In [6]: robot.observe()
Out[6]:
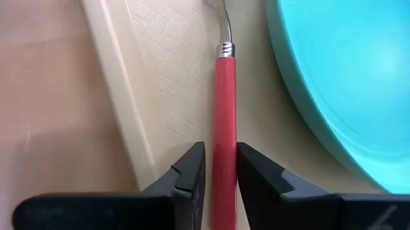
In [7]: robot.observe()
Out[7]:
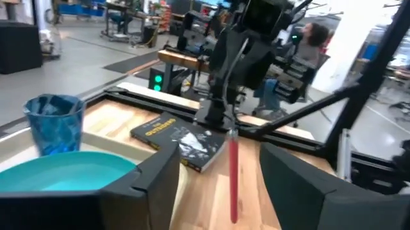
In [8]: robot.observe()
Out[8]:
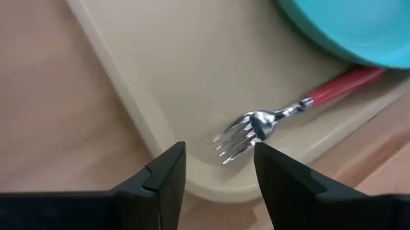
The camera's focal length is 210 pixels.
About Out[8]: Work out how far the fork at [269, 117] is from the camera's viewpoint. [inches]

7.1

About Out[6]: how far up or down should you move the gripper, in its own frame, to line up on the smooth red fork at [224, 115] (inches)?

0.8 up

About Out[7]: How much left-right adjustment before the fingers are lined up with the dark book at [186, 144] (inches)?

2.4 to the left

